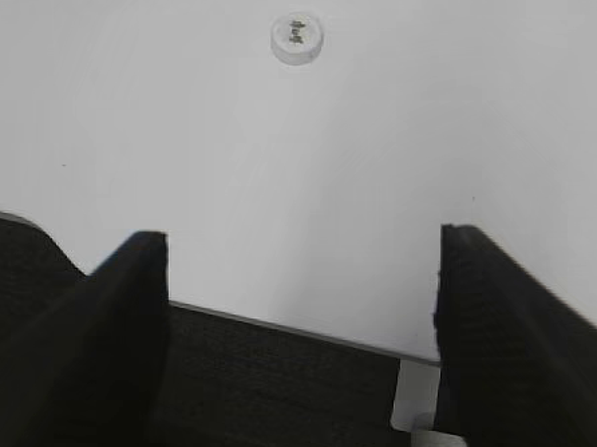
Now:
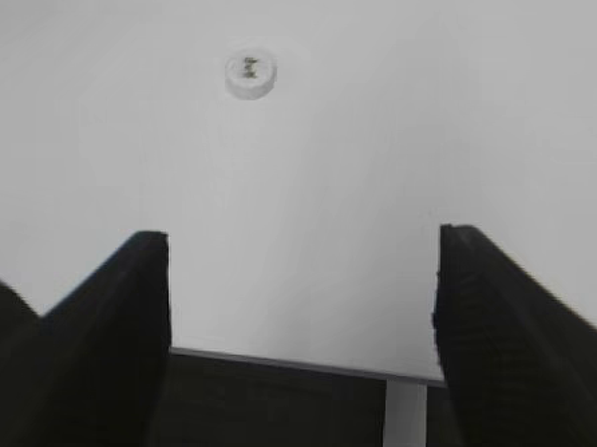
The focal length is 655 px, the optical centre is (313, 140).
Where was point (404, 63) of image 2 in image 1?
[457, 38]
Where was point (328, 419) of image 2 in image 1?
[341, 377]
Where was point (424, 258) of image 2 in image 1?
hidden
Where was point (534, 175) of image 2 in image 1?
[585, 167]
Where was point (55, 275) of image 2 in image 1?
[89, 230]
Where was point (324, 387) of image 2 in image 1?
[340, 345]
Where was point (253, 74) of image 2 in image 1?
[300, 38]
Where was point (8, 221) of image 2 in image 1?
[45, 172]
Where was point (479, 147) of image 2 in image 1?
[529, 133]
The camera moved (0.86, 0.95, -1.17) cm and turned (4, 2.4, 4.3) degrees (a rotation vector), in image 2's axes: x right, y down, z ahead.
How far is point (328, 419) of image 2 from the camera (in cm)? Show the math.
In image 1: (341, 377)
Lens distortion: small
Corrected for the turn = (341, 377) rotated by (-4, -2.4, -4.3) degrees = (334, 428)
Disparity in y = 428 - 419 = 9 px, too small to triangulate
Estimated depth ≈ 99.3 cm
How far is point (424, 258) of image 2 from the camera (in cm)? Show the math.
In image 1: hidden, so can't triangulate
Estimated depth ≈ 35.9 cm
